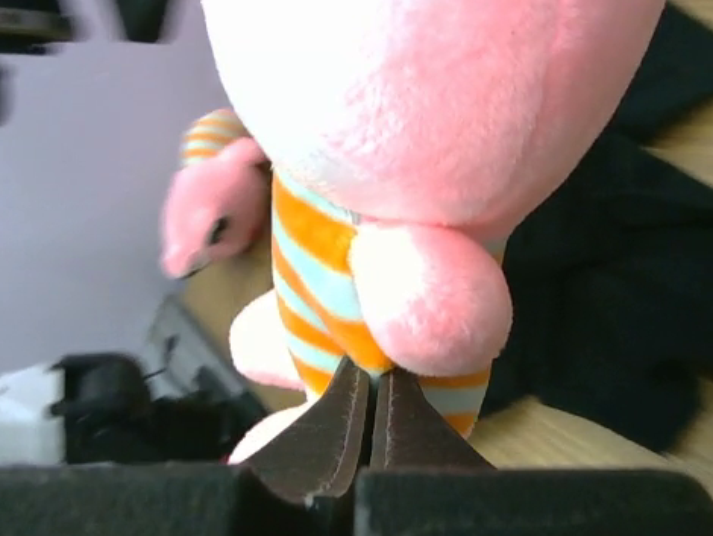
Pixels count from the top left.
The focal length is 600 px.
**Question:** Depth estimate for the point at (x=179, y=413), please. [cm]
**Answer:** Looks like 51.4 centimetres.

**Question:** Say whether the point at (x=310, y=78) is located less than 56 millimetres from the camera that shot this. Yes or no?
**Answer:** No.

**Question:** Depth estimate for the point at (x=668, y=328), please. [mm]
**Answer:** 236 millimetres, roughly.

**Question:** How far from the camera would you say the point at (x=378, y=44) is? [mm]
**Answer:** Roughly 92 millimetres.

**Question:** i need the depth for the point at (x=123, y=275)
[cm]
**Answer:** The point at (x=123, y=275) sits about 76.3 centimetres away.

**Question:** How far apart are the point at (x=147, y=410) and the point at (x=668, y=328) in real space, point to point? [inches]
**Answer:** They're about 15.6 inches apart.

